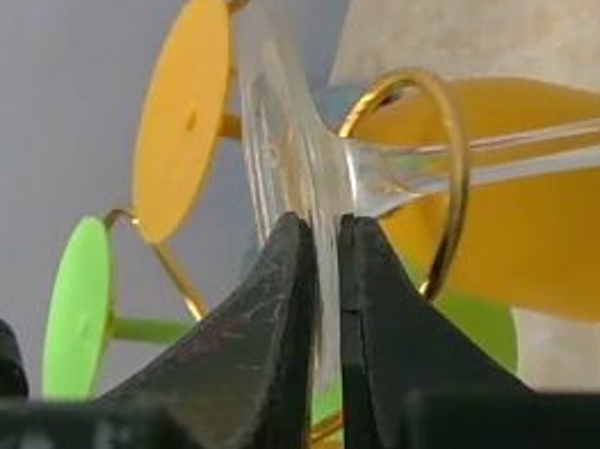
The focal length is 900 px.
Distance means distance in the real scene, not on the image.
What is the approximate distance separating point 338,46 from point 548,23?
398 millimetres

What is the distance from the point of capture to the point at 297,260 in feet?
0.392

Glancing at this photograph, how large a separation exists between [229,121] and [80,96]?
71.4 cm

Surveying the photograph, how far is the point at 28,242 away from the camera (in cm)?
92.9

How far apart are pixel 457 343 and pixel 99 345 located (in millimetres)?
214

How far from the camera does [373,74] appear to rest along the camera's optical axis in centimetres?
87.1

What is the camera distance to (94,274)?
310 mm

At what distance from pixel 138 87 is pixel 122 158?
0.076 meters

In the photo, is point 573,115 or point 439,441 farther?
point 573,115

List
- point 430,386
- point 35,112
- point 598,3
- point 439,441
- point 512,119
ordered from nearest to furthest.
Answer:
point 439,441
point 430,386
point 512,119
point 598,3
point 35,112

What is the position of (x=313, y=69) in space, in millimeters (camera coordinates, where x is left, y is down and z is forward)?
(-16, -177, 1010)

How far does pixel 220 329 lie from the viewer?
0.097 metres

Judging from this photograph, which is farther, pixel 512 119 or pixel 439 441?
pixel 512 119

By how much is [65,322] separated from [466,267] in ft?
0.491

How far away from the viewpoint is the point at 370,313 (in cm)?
10.0

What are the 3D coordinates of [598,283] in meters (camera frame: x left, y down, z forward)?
(-0.099, 0.020, 0.295)

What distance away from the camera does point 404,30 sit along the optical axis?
2.738 ft

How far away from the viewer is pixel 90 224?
32.4cm

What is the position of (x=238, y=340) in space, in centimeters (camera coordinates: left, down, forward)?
(0.6, 1.2, 9.4)

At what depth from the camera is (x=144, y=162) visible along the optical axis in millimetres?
286

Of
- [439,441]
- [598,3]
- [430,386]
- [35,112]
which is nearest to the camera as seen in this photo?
[439,441]

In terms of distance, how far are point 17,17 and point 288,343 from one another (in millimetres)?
856

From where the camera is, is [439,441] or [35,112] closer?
[439,441]
